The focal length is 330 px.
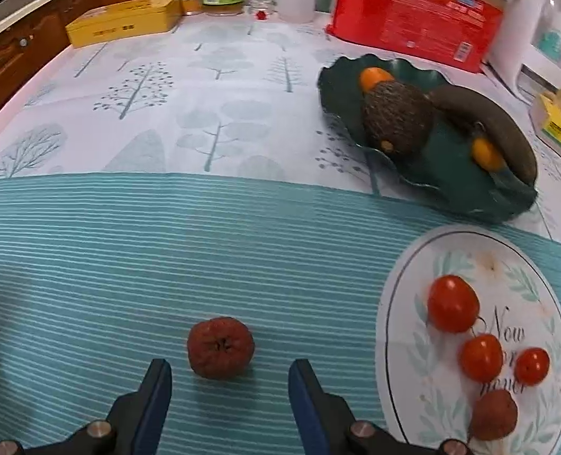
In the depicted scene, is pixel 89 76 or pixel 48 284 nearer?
pixel 48 284

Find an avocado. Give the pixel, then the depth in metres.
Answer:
(398,118), 0.221 metres

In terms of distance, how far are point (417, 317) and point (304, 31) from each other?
0.448 m

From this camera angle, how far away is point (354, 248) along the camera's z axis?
207mm

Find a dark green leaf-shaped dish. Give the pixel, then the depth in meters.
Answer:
(340, 89), 0.299 meters

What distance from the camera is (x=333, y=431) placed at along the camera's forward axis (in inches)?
2.89

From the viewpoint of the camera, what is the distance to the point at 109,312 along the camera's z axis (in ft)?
0.541

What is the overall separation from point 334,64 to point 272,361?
0.984ft

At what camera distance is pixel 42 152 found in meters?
0.248

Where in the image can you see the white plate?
(509, 263)

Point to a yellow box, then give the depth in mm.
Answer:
(123, 22), 404 mm

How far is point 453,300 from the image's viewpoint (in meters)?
0.167

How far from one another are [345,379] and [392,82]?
0.720 ft

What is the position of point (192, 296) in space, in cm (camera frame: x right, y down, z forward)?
(-5.0, 3.9, 17.7)

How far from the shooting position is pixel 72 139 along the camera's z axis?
0.258 m

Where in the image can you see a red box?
[414,15]

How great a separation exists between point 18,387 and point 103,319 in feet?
0.243

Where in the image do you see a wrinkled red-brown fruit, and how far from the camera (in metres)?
(222, 347), 0.137 metres

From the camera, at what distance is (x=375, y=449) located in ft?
0.209

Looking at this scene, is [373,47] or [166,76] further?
[373,47]

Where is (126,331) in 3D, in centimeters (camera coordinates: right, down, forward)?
(-8.6, 5.7, 16.0)

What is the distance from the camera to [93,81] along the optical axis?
33.0cm

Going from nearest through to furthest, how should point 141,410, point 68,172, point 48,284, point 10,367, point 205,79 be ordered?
point 141,410 < point 10,367 < point 48,284 < point 68,172 < point 205,79
